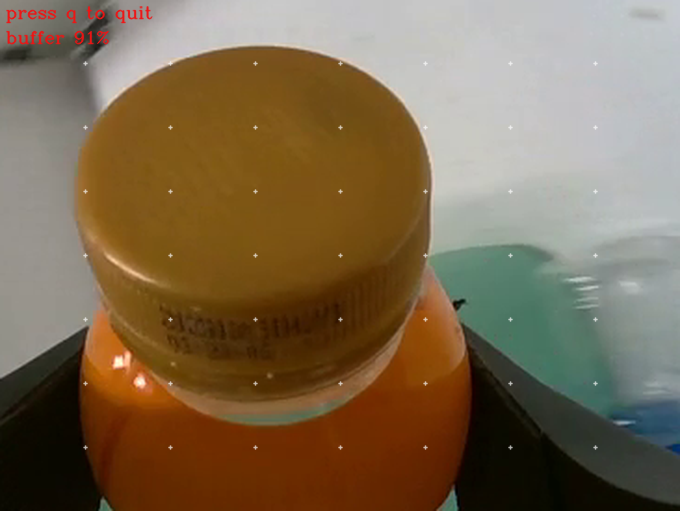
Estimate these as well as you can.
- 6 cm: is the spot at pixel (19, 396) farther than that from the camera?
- yes
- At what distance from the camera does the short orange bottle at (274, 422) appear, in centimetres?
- Roughly 9 cm.
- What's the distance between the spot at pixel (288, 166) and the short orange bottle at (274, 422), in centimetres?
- My estimate is 3 cm.
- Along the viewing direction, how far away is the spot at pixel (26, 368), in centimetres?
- Around 11 cm.
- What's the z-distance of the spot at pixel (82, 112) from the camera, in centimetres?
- The spot at pixel (82, 112) sits about 97 cm away.
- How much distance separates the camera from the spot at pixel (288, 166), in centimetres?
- Roughly 8 cm.
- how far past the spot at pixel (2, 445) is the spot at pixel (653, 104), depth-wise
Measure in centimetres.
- Roughly 28 cm.
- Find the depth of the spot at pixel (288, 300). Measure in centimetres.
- 7 cm.
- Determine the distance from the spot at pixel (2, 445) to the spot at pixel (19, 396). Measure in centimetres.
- Around 1 cm, point to point.
